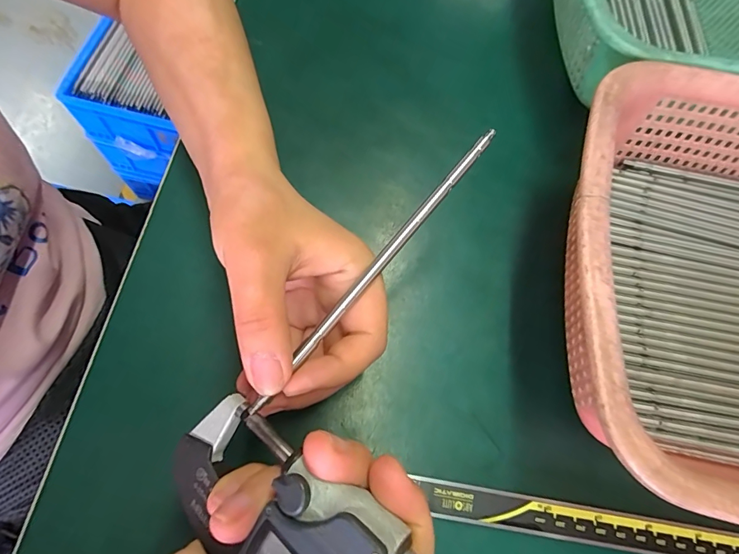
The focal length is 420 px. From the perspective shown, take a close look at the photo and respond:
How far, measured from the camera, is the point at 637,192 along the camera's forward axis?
0.264 m

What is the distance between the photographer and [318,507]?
0.452 ft

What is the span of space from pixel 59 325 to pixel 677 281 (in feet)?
1.280

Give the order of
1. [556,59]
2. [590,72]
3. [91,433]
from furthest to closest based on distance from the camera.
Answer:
[556,59] > [590,72] > [91,433]

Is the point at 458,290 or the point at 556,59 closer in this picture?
the point at 458,290

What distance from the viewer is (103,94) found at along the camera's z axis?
2.547 ft

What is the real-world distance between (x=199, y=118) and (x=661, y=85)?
0.808 feet

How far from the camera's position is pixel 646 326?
0.238 metres

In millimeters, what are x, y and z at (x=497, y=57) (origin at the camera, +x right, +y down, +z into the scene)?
(97, -167, 322)

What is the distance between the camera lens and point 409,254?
0.878ft

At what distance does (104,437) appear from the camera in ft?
0.696

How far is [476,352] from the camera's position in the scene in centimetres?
24.1

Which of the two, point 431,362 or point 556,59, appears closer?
point 431,362

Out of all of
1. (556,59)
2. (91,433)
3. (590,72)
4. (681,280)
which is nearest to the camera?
(91,433)

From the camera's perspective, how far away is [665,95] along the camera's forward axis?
0.234 m

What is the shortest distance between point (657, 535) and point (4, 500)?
1.297ft

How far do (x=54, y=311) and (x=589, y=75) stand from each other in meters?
0.388

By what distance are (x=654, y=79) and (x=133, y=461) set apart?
337 millimetres

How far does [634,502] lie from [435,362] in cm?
11.8

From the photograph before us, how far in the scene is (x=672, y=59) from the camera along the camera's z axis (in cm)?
23.0

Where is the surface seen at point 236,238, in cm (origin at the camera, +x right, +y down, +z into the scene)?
(-5.2, -1.5, 16.5)

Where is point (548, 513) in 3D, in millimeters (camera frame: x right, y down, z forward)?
(87, 115, 206)

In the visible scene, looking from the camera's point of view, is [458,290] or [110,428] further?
[458,290]
